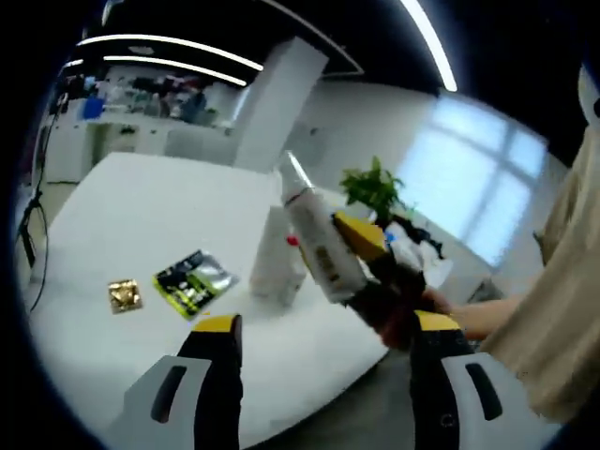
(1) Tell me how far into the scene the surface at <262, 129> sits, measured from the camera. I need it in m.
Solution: About 2.487 meters
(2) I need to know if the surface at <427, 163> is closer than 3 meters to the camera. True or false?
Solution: True
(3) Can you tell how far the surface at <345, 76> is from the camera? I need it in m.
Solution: About 2.777 meters
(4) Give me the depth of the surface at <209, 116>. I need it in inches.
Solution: About 109.0 inches
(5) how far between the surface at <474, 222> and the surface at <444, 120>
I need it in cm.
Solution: About 129.9 centimeters
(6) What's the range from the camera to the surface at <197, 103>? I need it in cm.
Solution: About 267.5 centimeters
